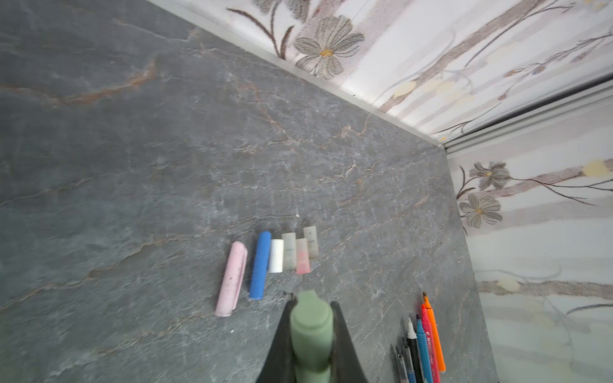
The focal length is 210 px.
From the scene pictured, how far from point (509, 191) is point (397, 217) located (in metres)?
0.465

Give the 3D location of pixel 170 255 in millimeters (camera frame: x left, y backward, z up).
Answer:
(117, -174, -51)

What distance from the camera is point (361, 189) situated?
358 millimetres

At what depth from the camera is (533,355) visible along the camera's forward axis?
56.5 cm

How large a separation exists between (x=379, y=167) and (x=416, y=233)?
15.3 cm

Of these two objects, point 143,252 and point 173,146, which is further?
point 173,146

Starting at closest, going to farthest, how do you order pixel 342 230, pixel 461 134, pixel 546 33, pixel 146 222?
1. pixel 146 222
2. pixel 342 230
3. pixel 546 33
4. pixel 461 134

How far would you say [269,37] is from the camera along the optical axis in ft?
0.994

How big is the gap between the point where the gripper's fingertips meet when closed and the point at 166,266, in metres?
0.140

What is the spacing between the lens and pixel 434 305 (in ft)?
1.381

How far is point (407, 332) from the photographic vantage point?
34.7 cm

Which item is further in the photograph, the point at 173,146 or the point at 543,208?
the point at 543,208

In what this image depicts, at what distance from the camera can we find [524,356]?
1.893 feet

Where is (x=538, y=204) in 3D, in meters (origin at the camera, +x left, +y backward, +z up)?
(-0.602, -0.572, -0.037)

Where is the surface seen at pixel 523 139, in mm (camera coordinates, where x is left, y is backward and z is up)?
(-591, -603, 131)

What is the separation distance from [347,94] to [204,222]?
1.170 ft

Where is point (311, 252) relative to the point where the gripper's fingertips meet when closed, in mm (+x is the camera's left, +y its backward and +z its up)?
(2, -156, -19)

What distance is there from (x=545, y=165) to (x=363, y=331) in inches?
26.02

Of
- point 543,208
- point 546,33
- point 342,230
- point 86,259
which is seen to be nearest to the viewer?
point 86,259

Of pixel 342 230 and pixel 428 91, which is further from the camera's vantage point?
pixel 428 91

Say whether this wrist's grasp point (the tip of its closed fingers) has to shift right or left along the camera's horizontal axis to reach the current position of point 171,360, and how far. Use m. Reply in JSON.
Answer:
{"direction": "left", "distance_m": 0.106}

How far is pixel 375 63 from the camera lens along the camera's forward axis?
0.376 metres

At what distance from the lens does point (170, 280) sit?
17.1 cm

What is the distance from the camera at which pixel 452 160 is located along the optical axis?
0.740m

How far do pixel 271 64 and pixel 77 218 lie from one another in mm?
251

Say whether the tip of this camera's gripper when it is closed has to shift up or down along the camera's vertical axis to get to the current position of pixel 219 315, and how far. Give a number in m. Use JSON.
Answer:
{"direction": "down", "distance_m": 0.049}

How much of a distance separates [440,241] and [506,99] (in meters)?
0.386
